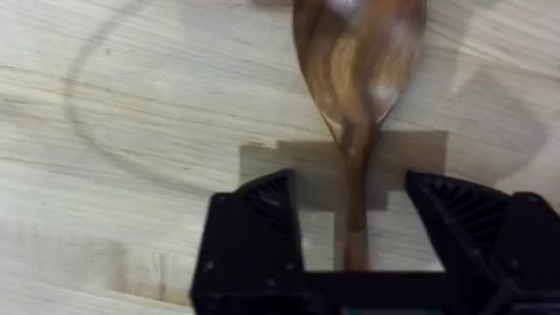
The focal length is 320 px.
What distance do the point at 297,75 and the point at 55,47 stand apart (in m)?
0.15

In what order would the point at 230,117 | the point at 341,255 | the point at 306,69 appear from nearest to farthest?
the point at 306,69, the point at 230,117, the point at 341,255

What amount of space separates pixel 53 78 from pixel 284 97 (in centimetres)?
14.4

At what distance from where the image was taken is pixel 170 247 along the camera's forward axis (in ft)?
0.77

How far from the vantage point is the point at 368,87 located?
17.5 centimetres

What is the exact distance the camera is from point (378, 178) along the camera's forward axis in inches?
8.37

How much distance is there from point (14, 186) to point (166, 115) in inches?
4.90

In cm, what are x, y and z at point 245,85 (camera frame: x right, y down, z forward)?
(-2.0, -4.6, 19.6)

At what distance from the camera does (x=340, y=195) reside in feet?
0.71

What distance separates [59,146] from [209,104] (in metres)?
0.11

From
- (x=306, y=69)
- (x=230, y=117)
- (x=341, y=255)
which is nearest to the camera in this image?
(x=306, y=69)

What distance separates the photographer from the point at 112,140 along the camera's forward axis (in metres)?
0.21

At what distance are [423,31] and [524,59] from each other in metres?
0.07

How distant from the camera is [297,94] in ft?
0.64

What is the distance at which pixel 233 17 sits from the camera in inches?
7.25

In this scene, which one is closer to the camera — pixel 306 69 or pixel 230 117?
pixel 306 69

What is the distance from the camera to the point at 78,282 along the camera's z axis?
24.8 cm

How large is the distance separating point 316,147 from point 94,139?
14.6 centimetres

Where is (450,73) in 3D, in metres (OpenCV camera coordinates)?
(0.103, -0.052, 0.190)

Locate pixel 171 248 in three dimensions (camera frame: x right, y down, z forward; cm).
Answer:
(-7.8, 6.5, 23.5)

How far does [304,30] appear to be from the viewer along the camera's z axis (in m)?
0.17

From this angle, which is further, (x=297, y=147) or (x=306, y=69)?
(x=297, y=147)
